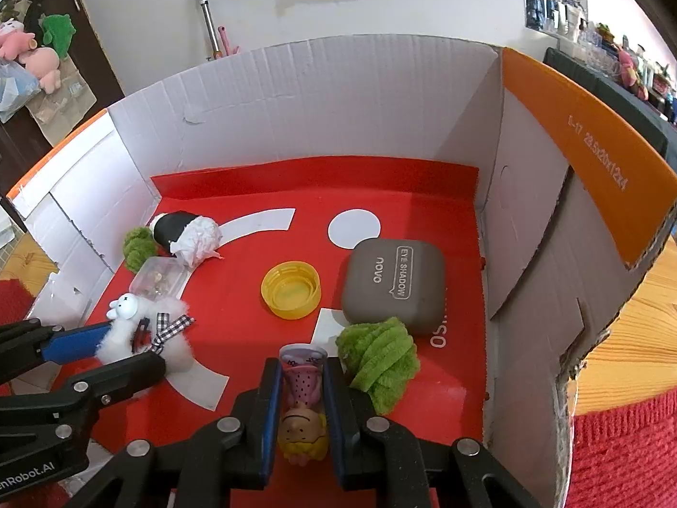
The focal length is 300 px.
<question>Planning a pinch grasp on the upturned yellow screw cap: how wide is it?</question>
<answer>3 centimetres.</answer>
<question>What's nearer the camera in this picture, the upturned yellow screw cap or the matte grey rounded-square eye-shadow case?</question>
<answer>The matte grey rounded-square eye-shadow case.</answer>
